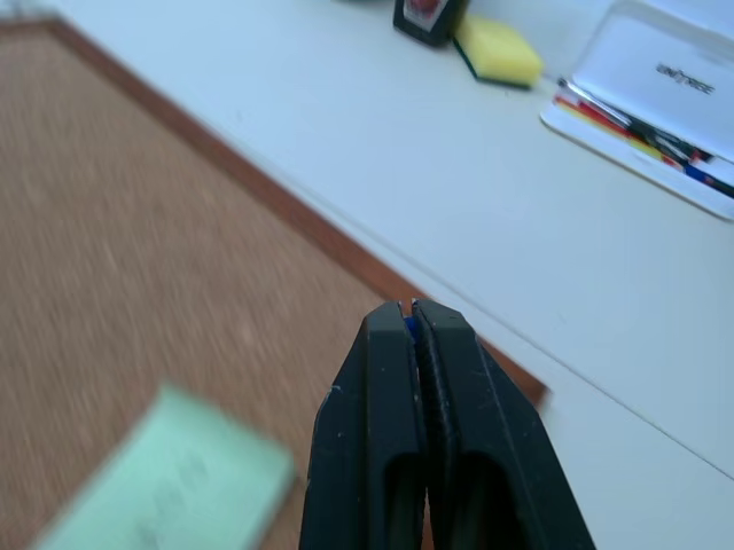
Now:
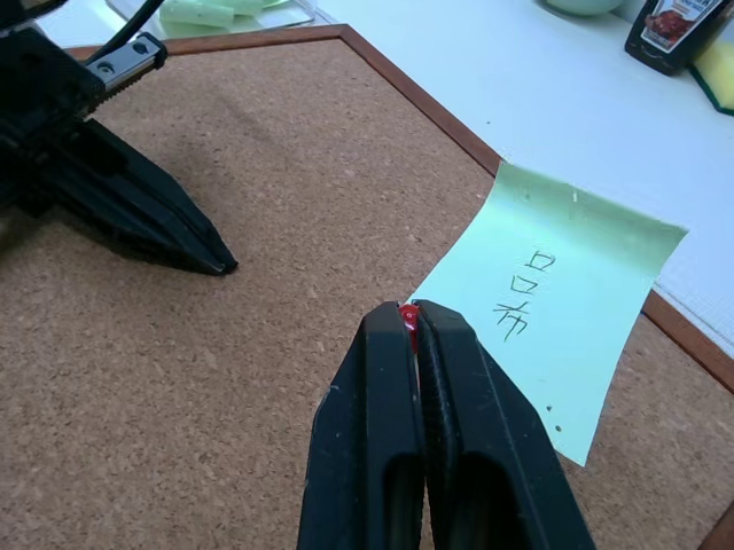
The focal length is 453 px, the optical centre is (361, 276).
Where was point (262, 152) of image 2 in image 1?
out of view
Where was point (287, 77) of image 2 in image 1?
out of view
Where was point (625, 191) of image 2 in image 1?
[383, 168]
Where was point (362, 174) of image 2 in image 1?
[53, 193]
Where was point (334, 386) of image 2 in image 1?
on the gripper
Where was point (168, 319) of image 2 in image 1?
out of view
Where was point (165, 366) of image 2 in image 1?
out of view
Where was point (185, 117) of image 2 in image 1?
out of view
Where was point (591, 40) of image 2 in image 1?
[361, 19]
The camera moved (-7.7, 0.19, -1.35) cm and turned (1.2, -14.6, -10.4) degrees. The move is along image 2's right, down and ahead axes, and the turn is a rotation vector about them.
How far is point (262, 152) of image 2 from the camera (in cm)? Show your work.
Match in image 1: out of view, so can't triangulate
Depth by eye ≈ 24.3 cm
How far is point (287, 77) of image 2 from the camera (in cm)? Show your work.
Match in image 1: out of view, so can't triangulate
Depth by eye ≈ 29.7 cm
